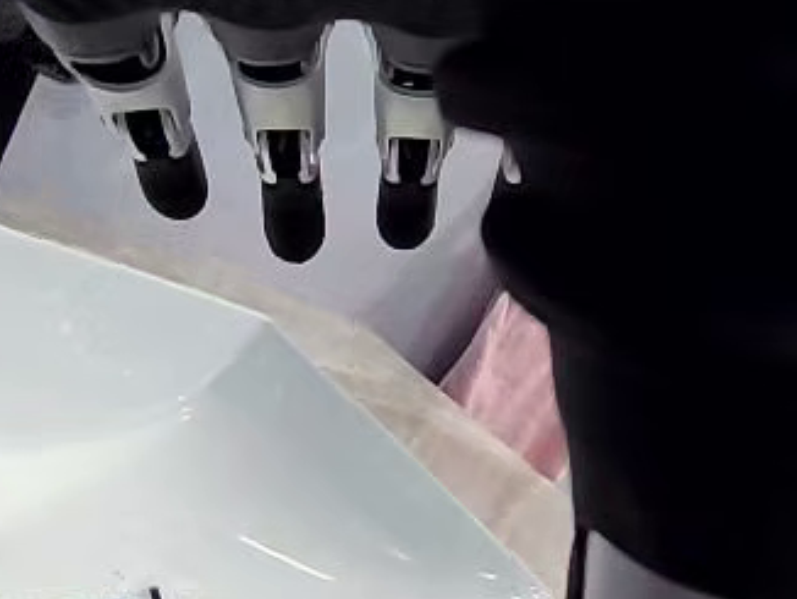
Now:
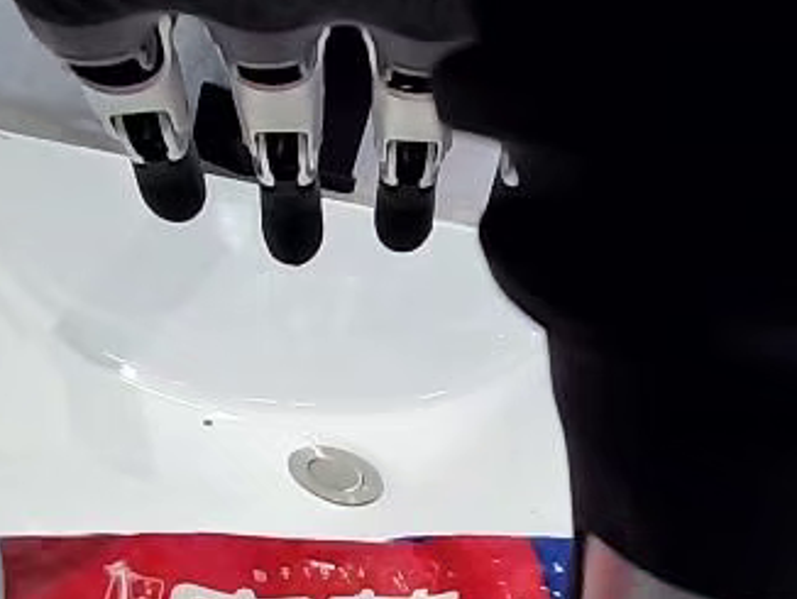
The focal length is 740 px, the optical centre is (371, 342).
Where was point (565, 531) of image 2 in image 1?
[159, 593]
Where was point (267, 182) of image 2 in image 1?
on the gripper
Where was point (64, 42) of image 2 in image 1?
on the gripper
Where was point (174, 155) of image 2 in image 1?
on the gripper
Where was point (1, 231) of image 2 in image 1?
out of view
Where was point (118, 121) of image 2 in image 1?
on the gripper
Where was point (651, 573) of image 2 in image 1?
on the gripper
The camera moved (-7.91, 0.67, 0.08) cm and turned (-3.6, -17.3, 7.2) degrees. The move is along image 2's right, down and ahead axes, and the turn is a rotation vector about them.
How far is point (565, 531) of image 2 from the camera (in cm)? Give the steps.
In image 1: (159, 593)
Lens distortion: small
Corrected for the turn = (159, 593) rotated by (3.6, 17.3, -7.2) degrees = (418, 544)
Shift in x = 418 - 565 = -147 px
Pixels from centre = 418 - 371 = 47 px
Depth = (focal length * move right - pixels from centre * move ahead) / shift = (740 * (-7.91) - 47 * 0.08) / (-147) = (-5853.4 - 3.76) / (-147) = -5857.16 / (-147) = 39.8 cm
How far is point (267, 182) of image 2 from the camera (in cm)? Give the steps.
In image 1: it moves with the camera, so can't triangulate
Depth by eye: about 17.5 cm
